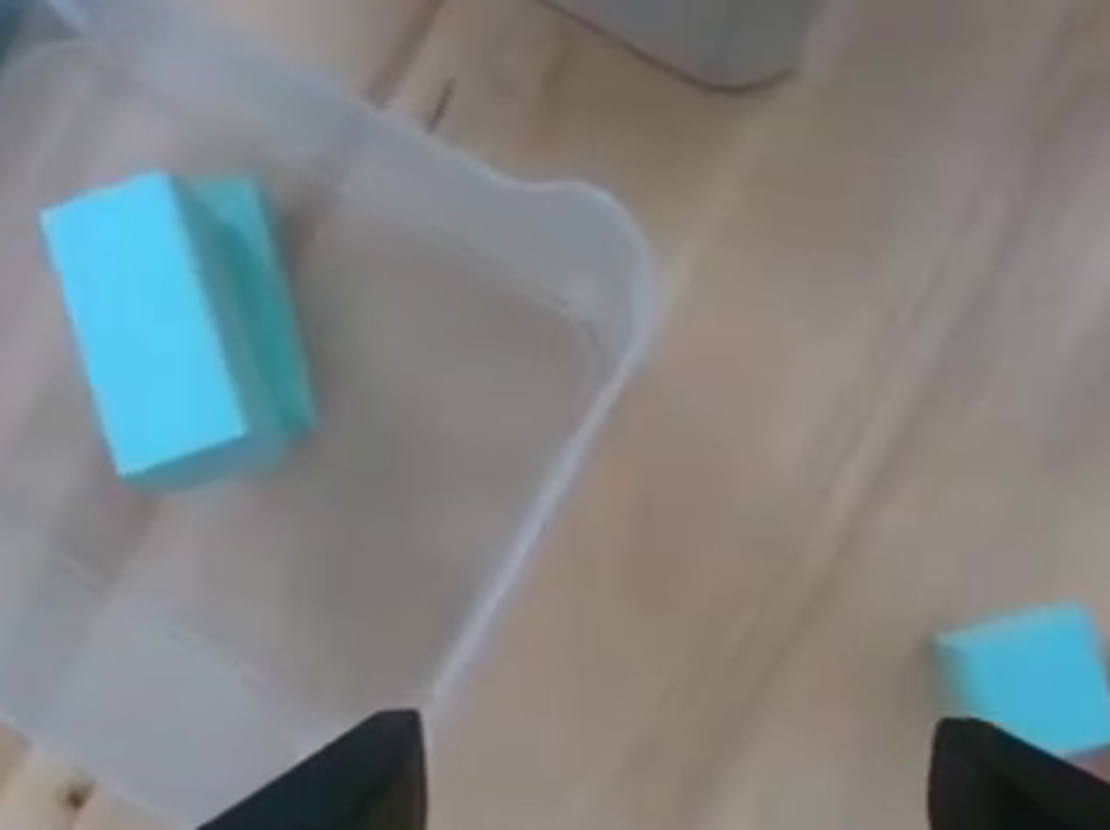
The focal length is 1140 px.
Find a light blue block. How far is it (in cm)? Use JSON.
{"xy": [173, 316], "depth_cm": 23.3}
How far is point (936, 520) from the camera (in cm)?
27.4
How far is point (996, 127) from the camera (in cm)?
27.4
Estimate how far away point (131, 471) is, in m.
0.234
